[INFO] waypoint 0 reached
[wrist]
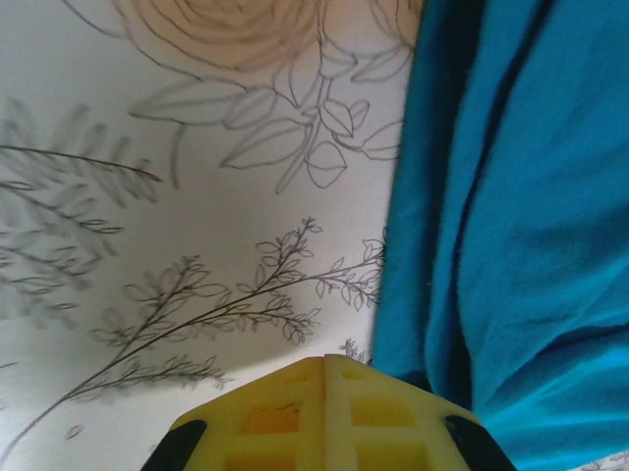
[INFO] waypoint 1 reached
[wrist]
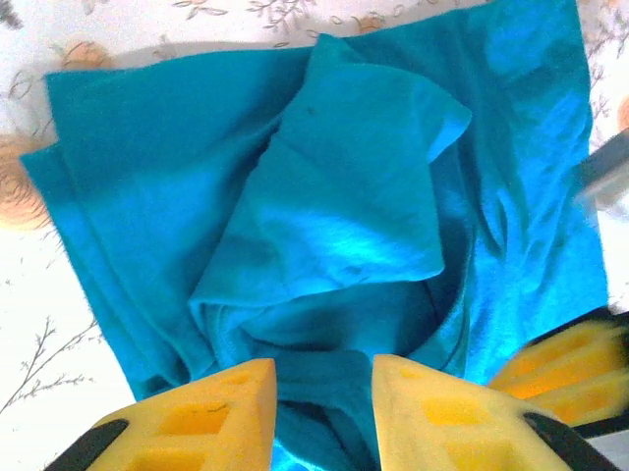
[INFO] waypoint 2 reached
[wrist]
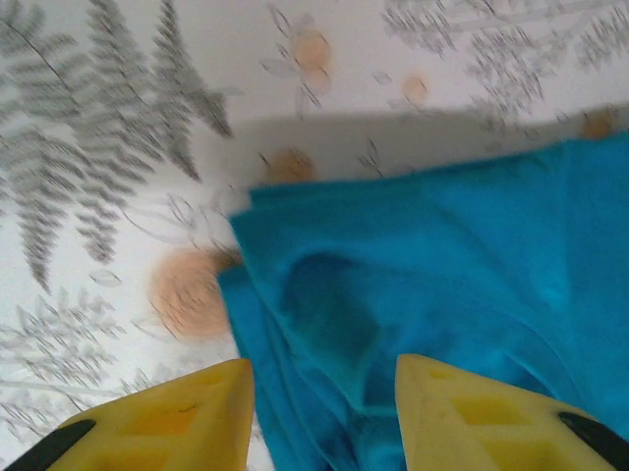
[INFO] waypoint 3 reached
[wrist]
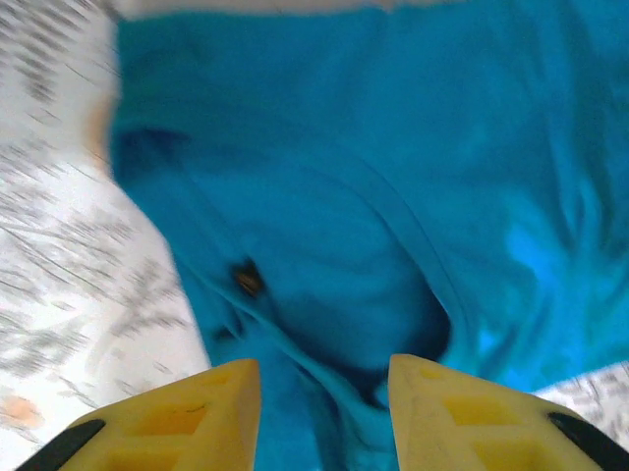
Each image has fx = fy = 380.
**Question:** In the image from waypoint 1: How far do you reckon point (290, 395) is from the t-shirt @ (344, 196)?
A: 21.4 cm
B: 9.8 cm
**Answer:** B

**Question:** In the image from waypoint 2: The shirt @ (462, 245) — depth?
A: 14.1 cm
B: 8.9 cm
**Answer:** A

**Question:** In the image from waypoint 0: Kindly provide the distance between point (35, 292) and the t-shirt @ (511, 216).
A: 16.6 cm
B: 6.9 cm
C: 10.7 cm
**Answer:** C

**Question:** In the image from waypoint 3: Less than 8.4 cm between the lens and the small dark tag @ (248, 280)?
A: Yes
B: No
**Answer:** B

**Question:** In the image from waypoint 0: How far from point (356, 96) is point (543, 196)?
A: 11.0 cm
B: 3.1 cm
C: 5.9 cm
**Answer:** C

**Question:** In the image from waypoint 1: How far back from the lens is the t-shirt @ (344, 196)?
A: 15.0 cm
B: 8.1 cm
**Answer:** A

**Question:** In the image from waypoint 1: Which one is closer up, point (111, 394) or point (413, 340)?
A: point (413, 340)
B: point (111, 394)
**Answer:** B

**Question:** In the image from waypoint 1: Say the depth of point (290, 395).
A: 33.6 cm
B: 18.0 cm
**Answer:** B

